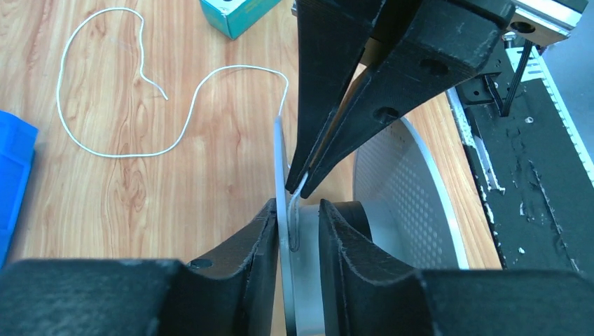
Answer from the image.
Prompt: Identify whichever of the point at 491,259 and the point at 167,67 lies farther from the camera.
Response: the point at 167,67

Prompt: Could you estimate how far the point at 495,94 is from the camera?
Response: 13.7 inches

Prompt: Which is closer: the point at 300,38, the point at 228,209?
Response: the point at 300,38

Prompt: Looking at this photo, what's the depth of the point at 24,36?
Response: 15.4 inches

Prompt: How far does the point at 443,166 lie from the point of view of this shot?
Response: 13.0 inches

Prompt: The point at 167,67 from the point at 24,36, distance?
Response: 7.9 inches

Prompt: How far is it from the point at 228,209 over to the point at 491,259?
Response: 10.6 inches

